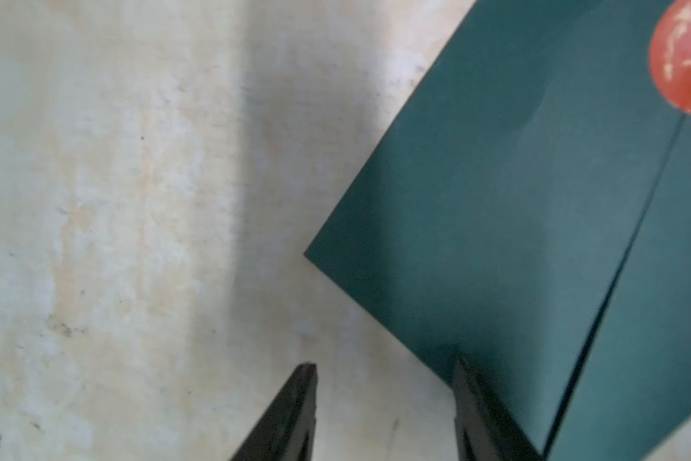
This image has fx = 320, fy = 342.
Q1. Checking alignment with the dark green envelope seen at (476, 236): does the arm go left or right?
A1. Right

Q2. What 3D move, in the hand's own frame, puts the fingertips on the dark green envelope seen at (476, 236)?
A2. 3.0 cm to the right, 3.7 cm up, 1.9 cm forward

